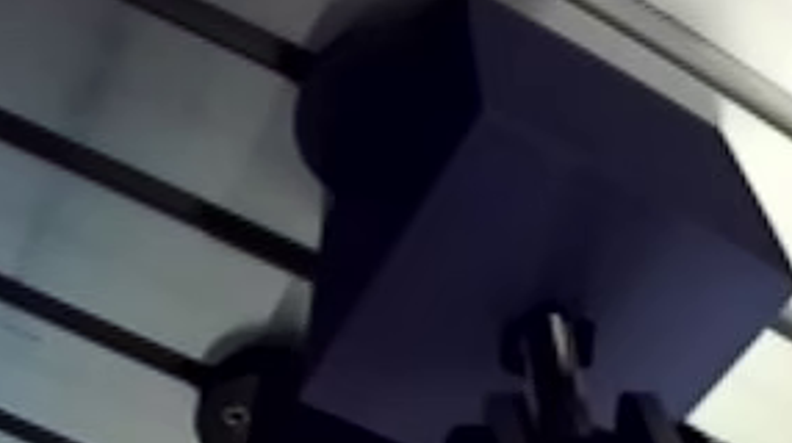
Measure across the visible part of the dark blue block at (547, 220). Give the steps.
Actual span ≈ 9.4 cm
Opposite edges: (327, 225), (762, 216)
Span in the image = √((762 − 327)² + (225 − 216)²) = 435 px
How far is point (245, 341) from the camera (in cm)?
29.9
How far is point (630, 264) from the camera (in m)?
0.197
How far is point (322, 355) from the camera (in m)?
0.211
